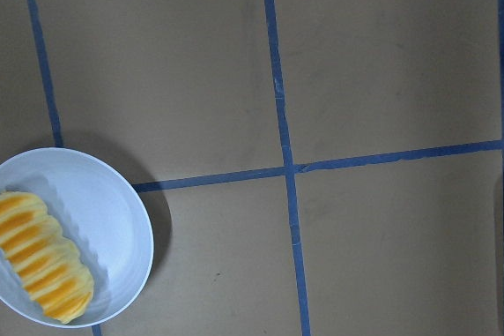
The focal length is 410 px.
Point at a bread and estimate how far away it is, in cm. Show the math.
Pixel: (43, 257)
Endpoints: (3, 193), (80, 315)
Apparent size = sqrt((80 - 3)**2 + (315 - 193)**2) = 144 px
Actual size ~ 15.1 cm
Depth = focal length * actual size / apparent size = 410 * 15.1 / 144 = 43.0 cm
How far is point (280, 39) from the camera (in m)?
0.424
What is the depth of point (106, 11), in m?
0.419
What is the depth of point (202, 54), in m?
0.427
